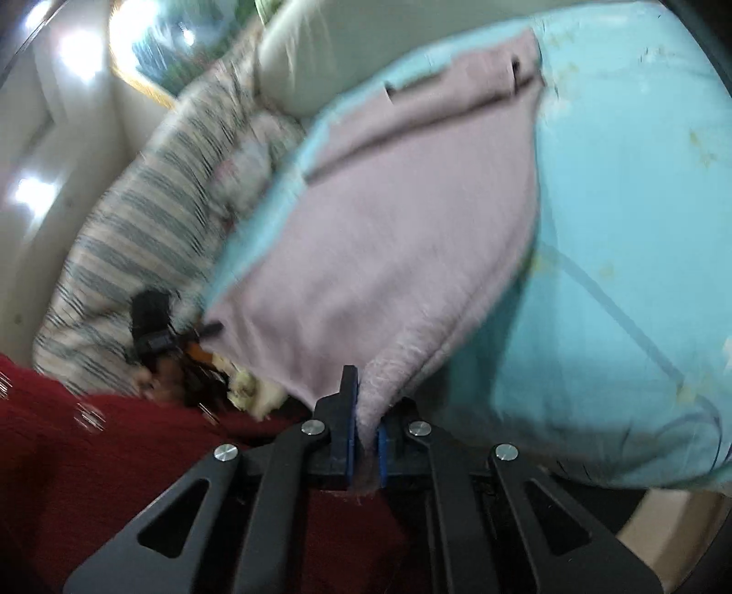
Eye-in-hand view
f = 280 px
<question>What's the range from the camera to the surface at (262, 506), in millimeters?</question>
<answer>about 50 mm</answer>
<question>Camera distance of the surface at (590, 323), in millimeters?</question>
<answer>about 117 mm</answer>
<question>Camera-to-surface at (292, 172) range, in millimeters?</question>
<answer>about 650 mm</answer>
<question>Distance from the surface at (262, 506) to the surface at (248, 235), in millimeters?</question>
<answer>about 655 mm</answer>
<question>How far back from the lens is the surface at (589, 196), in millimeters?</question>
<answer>about 131 mm</answer>
